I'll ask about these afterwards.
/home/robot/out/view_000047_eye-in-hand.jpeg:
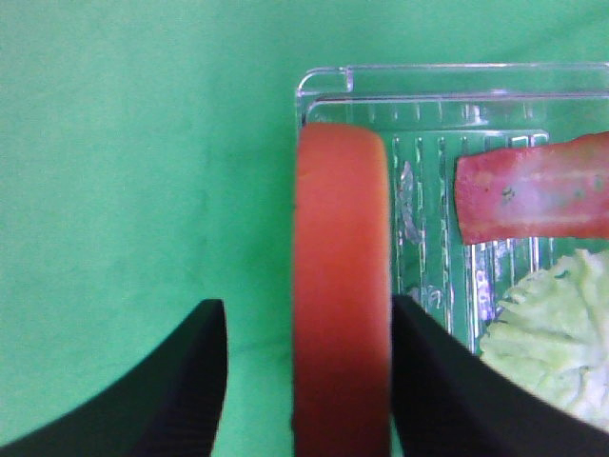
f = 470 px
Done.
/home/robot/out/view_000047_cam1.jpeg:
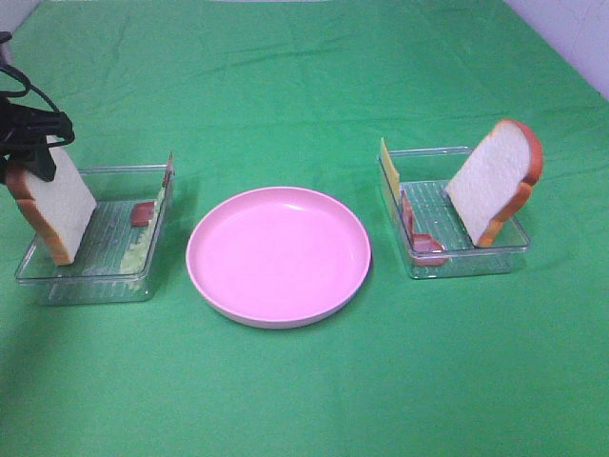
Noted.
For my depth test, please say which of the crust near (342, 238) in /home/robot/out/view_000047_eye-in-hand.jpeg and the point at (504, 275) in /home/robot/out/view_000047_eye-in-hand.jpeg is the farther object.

The point at (504, 275) in /home/robot/out/view_000047_eye-in-hand.jpeg.

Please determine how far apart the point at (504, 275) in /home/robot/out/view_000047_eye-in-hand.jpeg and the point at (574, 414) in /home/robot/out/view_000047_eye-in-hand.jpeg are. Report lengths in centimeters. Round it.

7 centimetres.

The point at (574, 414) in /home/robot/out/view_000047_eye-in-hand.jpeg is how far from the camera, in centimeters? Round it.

21 centimetres.

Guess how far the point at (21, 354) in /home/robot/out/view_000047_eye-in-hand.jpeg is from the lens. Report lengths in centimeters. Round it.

21 centimetres.

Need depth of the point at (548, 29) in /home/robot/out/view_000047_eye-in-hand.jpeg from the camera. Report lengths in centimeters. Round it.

23 centimetres.

